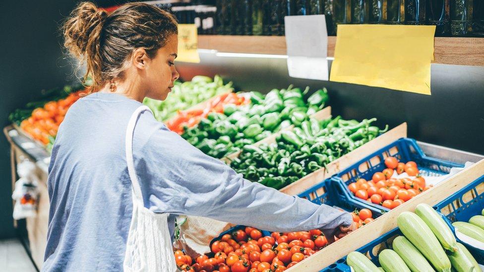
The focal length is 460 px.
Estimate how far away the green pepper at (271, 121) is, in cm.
374.2
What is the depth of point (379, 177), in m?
2.750
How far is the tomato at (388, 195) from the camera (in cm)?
249.0
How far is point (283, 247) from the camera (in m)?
2.279
